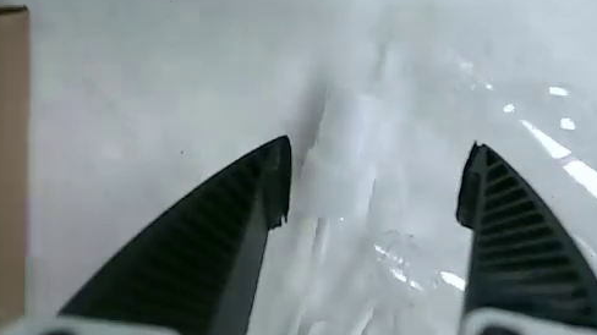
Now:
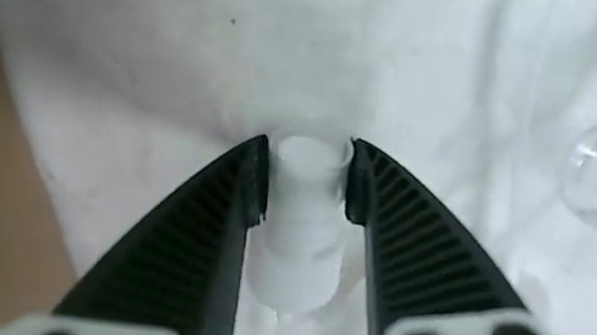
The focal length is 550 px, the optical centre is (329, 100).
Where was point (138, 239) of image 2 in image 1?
on the gripper
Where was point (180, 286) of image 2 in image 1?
on the gripper
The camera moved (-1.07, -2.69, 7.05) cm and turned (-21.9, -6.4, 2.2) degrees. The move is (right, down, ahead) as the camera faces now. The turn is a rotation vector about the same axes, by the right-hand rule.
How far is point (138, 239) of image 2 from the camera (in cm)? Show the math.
In image 1: it moves with the camera, so can't triangulate
Depth ~ 10.0 cm
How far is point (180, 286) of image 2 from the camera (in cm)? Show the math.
In image 1: it moves with the camera, so can't triangulate
Depth ~ 9.1 cm
